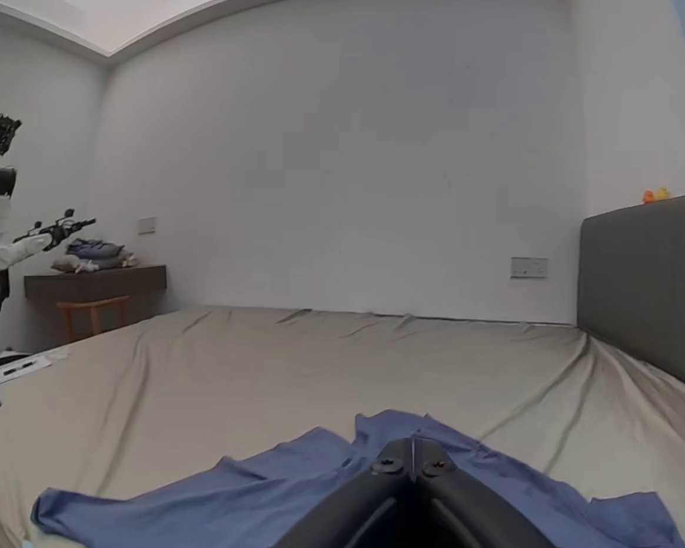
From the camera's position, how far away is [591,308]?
3.580 ft

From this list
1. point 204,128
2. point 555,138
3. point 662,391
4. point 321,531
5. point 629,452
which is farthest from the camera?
point 204,128

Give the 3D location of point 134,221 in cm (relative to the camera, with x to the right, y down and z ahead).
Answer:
(-140.0, -36.3, 198.5)

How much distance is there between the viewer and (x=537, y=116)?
1.295 meters

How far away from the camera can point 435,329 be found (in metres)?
1.251

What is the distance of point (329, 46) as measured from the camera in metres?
1.560

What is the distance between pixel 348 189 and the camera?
156.7 cm

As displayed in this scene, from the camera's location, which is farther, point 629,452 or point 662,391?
point 662,391

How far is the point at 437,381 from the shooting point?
741 mm

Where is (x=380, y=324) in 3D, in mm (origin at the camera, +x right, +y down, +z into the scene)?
(154, 208, 1359)

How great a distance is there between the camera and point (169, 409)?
61.1cm

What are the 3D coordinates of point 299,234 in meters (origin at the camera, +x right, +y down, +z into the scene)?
(-0.216, -0.194, 1.648)

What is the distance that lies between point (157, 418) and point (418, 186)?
133.8 centimetres

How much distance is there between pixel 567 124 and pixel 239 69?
5.905ft

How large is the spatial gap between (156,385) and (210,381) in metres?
0.145

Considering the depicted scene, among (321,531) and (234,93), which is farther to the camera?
(234,93)

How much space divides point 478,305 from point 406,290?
1.107 ft

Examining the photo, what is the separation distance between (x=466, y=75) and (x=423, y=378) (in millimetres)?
1434

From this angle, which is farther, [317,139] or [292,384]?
[317,139]

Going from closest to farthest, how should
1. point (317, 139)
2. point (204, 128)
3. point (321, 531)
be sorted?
1. point (321, 531)
2. point (317, 139)
3. point (204, 128)

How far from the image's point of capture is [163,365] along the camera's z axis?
867 mm

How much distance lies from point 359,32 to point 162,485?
197.0 centimetres

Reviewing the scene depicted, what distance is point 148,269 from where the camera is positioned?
70.32 inches
